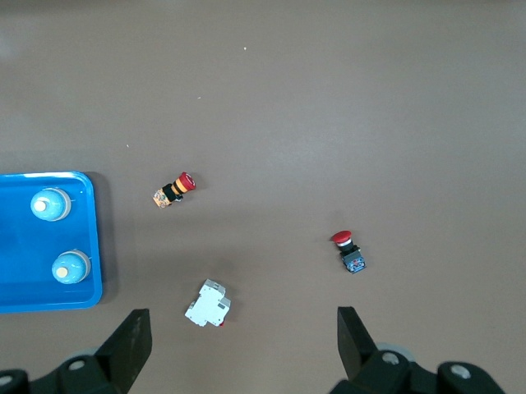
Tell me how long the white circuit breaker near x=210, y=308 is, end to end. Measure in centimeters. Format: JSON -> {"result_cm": 8.4}
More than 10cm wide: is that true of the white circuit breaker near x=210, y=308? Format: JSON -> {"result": false}
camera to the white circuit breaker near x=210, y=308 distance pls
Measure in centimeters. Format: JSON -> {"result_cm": 60.5}
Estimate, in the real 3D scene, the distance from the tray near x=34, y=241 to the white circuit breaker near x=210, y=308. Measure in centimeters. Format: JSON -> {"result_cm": 37.7}
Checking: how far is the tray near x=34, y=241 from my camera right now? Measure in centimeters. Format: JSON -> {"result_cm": 62.6}
